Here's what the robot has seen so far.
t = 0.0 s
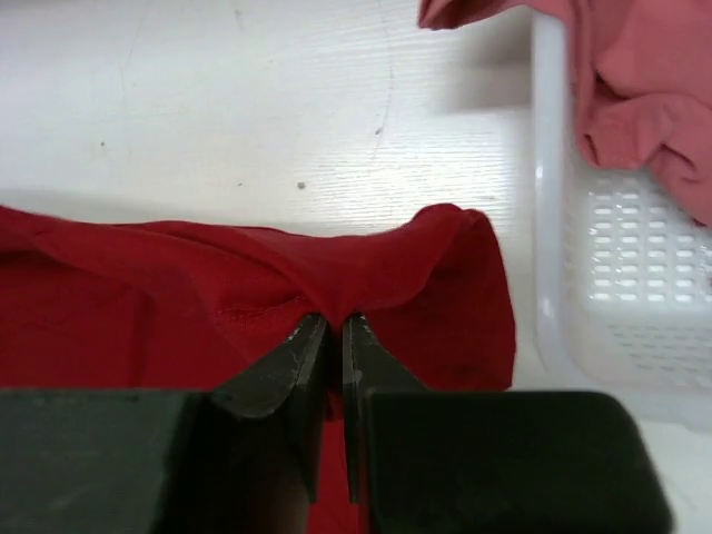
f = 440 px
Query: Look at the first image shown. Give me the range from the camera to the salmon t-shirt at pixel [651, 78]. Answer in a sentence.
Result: The z-distance from the camera to the salmon t-shirt at pixel [651, 78] is 0.244 m.
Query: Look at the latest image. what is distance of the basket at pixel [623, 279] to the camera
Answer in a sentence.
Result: From the lens, the basket at pixel [623, 279] is about 0.282 m away.
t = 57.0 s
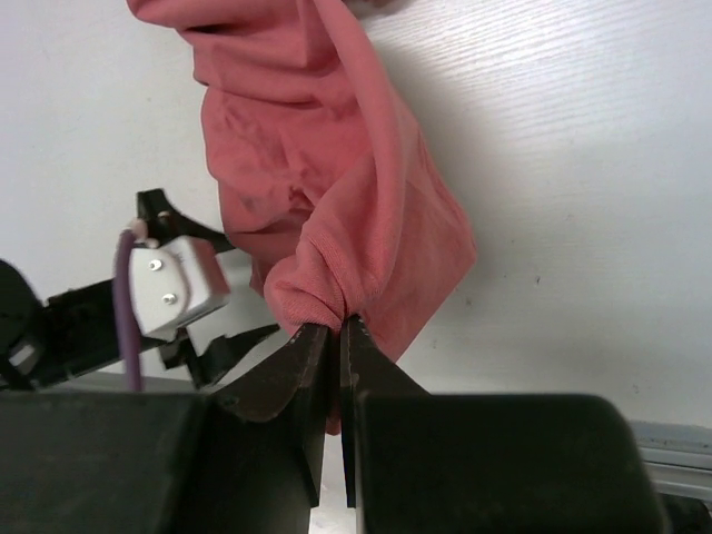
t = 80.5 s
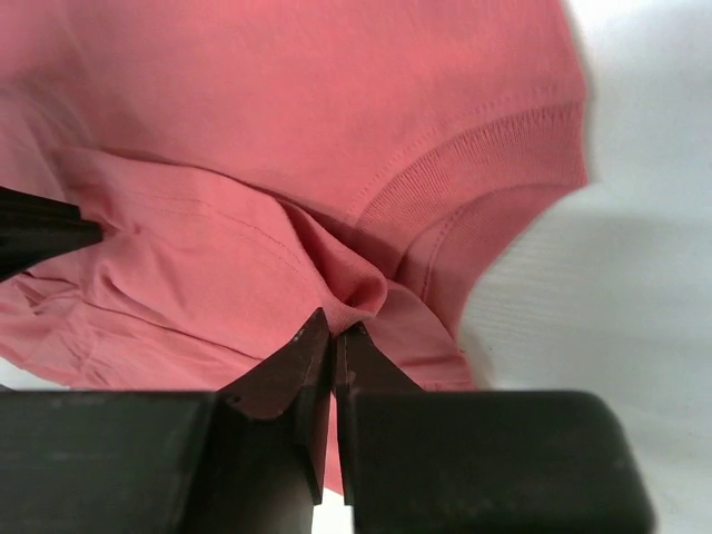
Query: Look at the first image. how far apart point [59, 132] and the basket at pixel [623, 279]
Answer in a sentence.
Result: From point [59, 132] to the basket at pixel [623, 279] it is 0.503 m.
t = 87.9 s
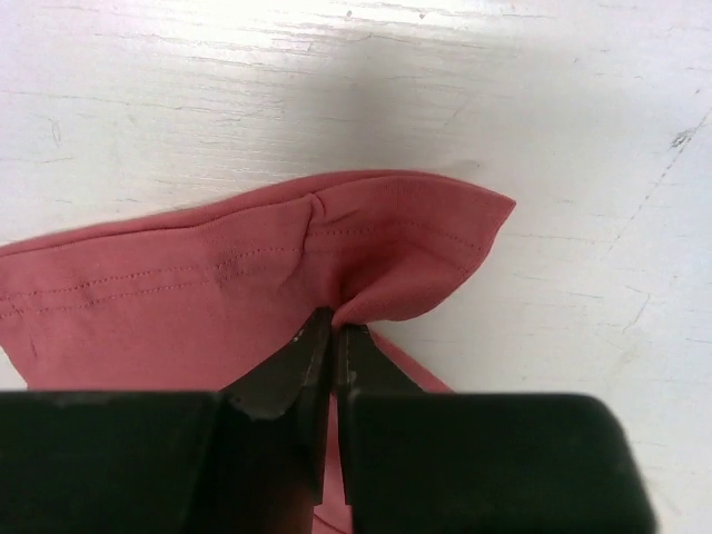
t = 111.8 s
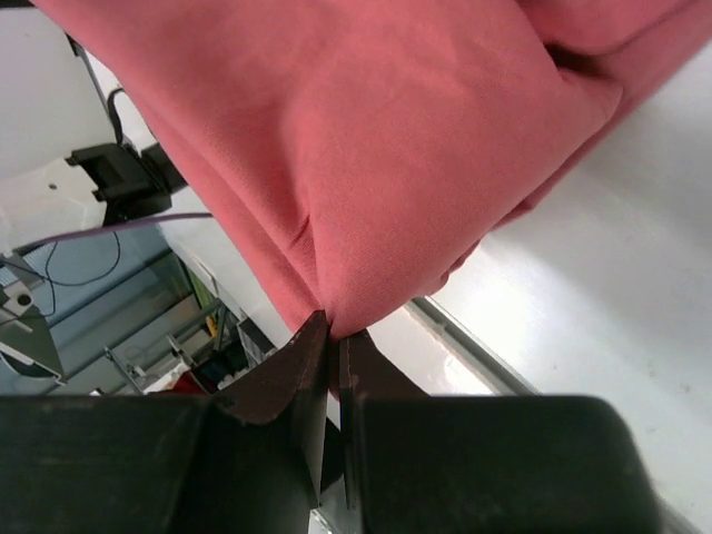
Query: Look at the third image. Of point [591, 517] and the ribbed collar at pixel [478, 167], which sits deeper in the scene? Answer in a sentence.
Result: Between point [591, 517] and the ribbed collar at pixel [478, 167], the greater distance from the camera belongs to the ribbed collar at pixel [478, 167].
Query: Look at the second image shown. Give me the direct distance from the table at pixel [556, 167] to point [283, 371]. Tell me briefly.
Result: Straight-line distance, the table at pixel [556, 167] to point [283, 371]: 0.248 m.
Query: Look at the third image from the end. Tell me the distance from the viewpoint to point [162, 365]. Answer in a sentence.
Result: Relative to the camera, point [162, 365] sits at a depth of 0.252 m.
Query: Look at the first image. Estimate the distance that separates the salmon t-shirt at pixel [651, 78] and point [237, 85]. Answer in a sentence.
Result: A straight line from the salmon t-shirt at pixel [651, 78] to point [237, 85] would be 0.291 m long.
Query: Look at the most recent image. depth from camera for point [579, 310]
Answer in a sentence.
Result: The depth of point [579, 310] is 0.264 m.
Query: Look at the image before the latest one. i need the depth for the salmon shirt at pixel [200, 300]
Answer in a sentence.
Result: The distance from the camera to the salmon shirt at pixel [200, 300] comes out to 0.142 m.
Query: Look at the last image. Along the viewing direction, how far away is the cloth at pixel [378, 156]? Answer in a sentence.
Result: In camera coordinates, the cloth at pixel [378, 156] has a depth of 0.156 m.
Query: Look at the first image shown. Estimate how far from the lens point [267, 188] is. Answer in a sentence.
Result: By my estimate, point [267, 188] is 0.351 m from the camera.
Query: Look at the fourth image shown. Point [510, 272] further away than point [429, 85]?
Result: Yes
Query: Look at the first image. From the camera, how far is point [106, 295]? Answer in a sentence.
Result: Measured from the camera, point [106, 295] is 0.347 m away.
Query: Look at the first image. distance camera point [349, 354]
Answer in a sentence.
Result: The estimated depth of point [349, 354] from the camera is 0.102 m.
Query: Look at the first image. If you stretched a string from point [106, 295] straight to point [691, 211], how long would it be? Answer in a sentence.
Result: The estimated distance from point [691, 211] to point [106, 295] is 0.413 m.
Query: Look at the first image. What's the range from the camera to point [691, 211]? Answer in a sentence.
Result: From the lens, point [691, 211] is about 0.255 m away.
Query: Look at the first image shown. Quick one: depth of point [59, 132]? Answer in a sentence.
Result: The estimated depth of point [59, 132] from the camera is 0.419 m.
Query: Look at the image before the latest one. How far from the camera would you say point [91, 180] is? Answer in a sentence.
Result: From the lens, point [91, 180] is about 0.120 m away.
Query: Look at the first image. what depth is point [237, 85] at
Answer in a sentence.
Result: The distance from the camera to point [237, 85] is 0.355 m.
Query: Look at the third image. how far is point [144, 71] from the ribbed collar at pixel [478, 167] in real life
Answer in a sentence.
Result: The 3D distance between the ribbed collar at pixel [478, 167] and point [144, 71] comes to 0.131 m.
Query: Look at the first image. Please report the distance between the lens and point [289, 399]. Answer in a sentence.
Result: Point [289, 399] sits 0.074 m from the camera.
